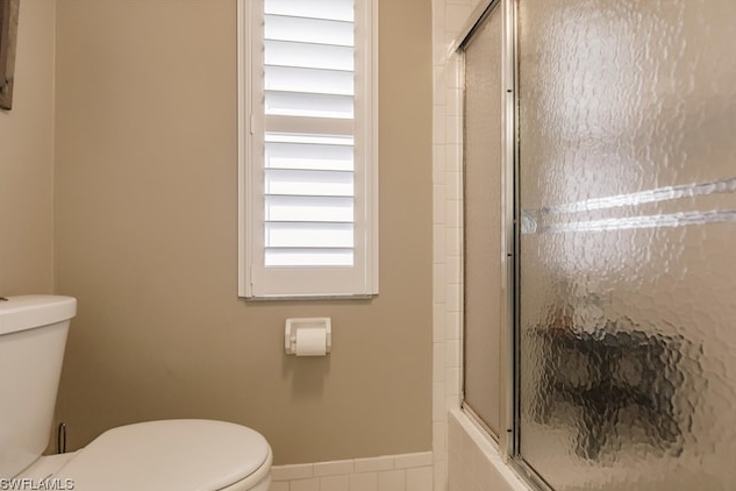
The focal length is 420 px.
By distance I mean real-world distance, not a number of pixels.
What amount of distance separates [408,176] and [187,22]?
2.82ft

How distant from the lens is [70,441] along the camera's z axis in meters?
1.28

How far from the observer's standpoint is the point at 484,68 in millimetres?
1296

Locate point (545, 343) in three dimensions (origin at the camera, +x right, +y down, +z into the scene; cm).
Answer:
(42, 23, 98)

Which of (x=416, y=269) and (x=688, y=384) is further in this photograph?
(x=416, y=269)

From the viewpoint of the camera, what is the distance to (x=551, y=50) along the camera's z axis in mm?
965

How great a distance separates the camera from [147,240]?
131 centimetres

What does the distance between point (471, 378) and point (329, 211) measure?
0.74 m

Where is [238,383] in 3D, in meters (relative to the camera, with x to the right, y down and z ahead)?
(-0.42, 0.45, 1.35)

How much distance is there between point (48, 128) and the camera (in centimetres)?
125

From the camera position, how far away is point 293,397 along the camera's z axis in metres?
1.38

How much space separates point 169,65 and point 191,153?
0.92 ft

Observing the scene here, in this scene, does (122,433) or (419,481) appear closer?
(122,433)

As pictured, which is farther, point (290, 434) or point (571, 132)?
point (290, 434)

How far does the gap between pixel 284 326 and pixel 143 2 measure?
3.64 ft

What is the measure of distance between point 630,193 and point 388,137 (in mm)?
854

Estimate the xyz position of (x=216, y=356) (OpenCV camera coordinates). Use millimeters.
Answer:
(-487, 358, 1340)

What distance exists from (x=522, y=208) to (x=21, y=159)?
4.41 ft

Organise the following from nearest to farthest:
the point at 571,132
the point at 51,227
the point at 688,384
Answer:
the point at 688,384, the point at 571,132, the point at 51,227

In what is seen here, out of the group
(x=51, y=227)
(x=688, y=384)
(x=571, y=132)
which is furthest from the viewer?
(x=51, y=227)

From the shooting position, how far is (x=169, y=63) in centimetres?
131

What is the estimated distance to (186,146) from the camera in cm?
132

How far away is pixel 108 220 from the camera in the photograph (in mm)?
1289
